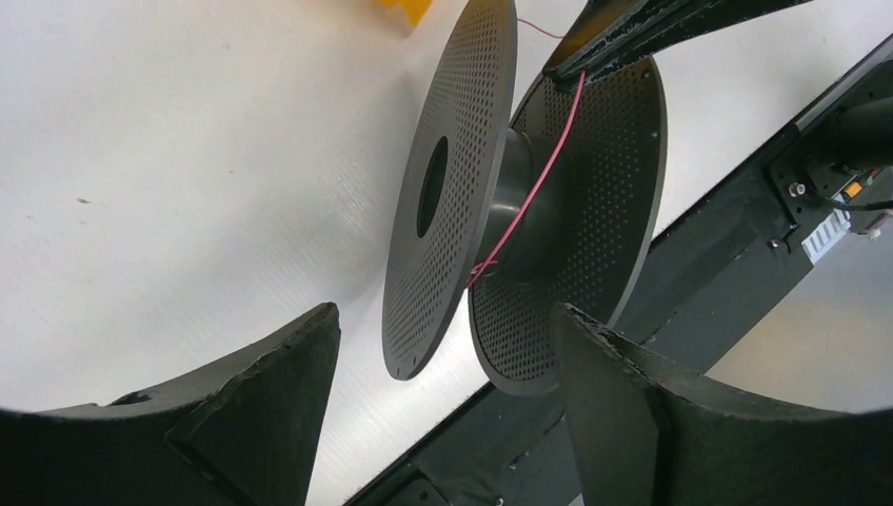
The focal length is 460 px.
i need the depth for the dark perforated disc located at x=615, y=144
19.1 cm
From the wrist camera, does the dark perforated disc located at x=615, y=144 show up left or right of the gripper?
right
